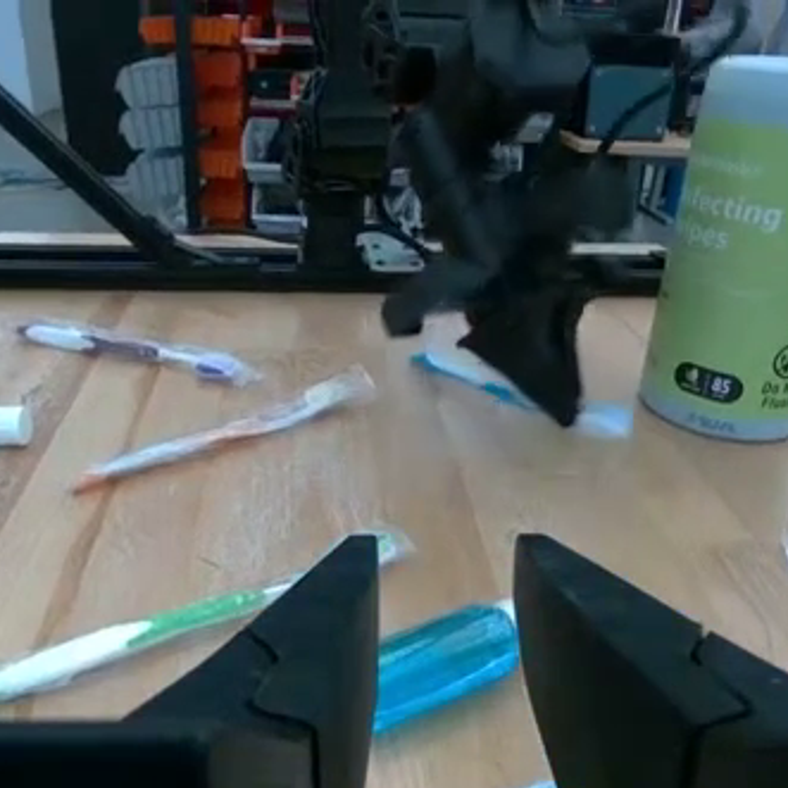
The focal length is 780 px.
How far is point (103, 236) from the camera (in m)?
0.738
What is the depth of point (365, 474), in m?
0.429
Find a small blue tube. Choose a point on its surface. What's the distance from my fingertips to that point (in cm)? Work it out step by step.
Where the fingertips would meet: pixel (447, 566), depth ≈ 10.9 cm
Small blue tube: pixel (443, 658), depth ≈ 29.0 cm
Forward = object depth − fingertip depth = 29.0 − 10.9 = 18.1 cm
Right of the fingertips ≈ 1.6 cm
Down from the fingertips ≈ 6.5 cm
Total distance = √(forward² + right² + down²) = √(18.1² + 1.6² + 6.5²) = 19.3 cm
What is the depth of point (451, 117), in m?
0.417
